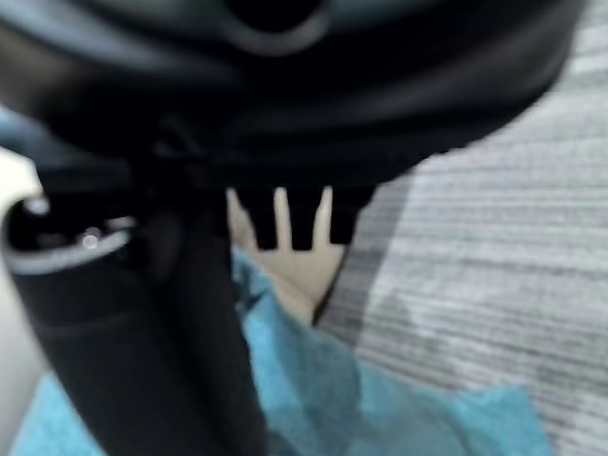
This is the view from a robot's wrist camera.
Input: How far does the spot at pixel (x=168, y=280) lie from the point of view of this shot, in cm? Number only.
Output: 6.5
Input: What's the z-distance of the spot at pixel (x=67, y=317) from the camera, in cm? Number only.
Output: 6.0
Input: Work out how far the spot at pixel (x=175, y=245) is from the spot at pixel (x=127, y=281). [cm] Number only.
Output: 1.1
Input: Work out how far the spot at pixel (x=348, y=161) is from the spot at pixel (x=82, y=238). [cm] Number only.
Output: 5.6
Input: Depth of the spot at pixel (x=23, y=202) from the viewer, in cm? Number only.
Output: 6.4
